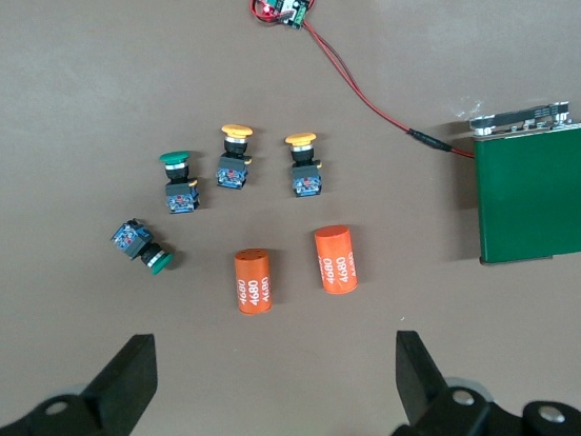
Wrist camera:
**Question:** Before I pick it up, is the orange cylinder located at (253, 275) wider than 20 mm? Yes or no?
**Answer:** yes

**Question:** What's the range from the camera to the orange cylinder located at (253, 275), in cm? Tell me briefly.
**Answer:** The estimated depth of the orange cylinder located at (253, 275) from the camera is 53.6 cm.

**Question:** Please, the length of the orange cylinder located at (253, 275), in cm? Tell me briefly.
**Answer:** From one end to the other, the orange cylinder located at (253, 275) is roughly 8.5 cm.

